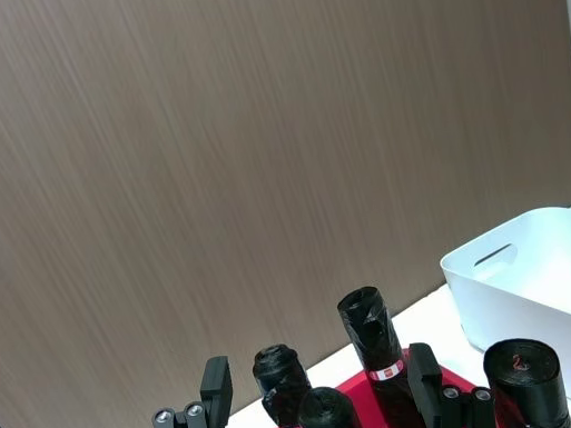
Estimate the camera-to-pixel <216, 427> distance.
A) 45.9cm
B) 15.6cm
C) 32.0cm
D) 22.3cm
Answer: B)
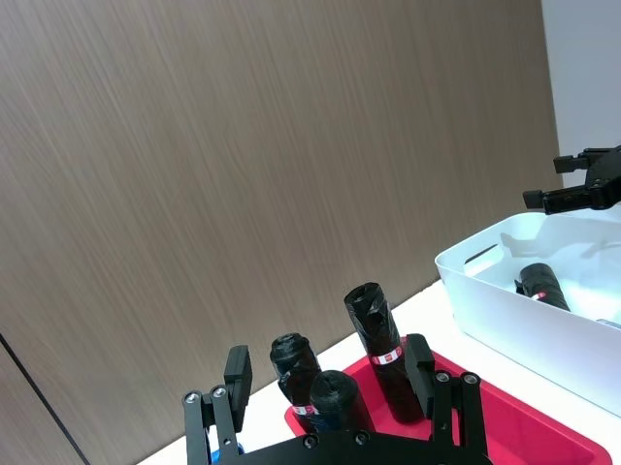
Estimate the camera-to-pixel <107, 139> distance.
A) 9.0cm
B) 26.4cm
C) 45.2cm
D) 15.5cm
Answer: C)
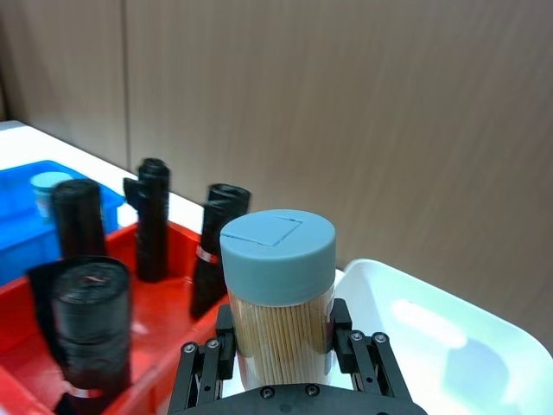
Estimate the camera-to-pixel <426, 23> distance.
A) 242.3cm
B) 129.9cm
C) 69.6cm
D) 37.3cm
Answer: D)
